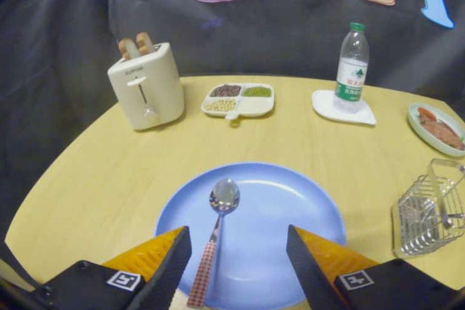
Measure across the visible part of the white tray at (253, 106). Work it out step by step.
Real span: about 16.6 cm
Edge pixels: (203, 101), (274, 101)
Span in the image = 274 - 203 = 71 px
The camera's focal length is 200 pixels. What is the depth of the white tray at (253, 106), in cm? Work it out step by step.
Distance = focal length * real span / span in the image = 200 * 16.6 / 71 = 46.8 cm
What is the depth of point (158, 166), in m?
0.332
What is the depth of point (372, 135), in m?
0.350
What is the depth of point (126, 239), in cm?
22.2
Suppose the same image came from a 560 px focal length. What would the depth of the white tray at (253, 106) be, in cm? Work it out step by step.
Distance = focal length * real span / span in the image = 560 * 16.6 / 71 = 130.9 cm
